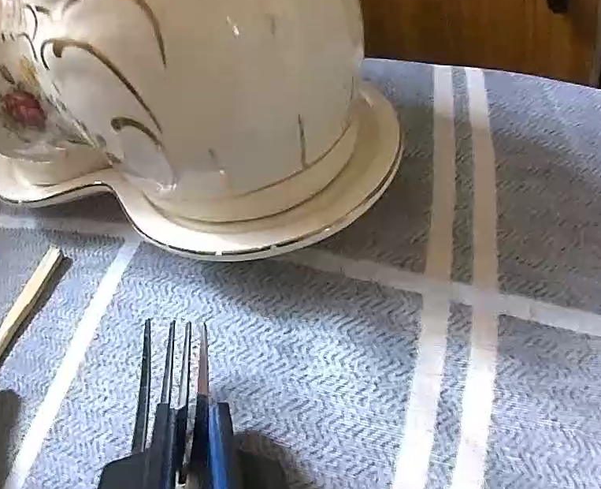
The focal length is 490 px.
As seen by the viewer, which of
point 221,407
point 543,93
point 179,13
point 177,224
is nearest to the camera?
point 179,13

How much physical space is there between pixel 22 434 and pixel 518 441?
15.0cm

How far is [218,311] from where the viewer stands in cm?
15.1

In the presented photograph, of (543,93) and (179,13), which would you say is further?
(543,93)

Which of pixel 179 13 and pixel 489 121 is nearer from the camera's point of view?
pixel 179 13

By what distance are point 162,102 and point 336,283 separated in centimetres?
7.7

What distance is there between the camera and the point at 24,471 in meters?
0.12

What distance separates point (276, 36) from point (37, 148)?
0.11 meters

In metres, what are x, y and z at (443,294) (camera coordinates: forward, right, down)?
(0.140, 0.043, 0.014)

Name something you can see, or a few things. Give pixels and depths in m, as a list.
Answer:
- fork (176, 362): 0.136 m

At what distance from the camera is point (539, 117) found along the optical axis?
0.599 feet

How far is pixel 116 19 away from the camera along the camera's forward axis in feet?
0.29

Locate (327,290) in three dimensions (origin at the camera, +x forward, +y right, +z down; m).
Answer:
(0.149, 0.008, 0.014)

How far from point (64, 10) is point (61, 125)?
6.0 cm

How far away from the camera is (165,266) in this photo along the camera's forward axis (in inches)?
6.56

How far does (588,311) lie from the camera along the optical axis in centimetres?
12.7

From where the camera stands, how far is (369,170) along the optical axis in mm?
144

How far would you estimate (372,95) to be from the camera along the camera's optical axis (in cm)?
16.9
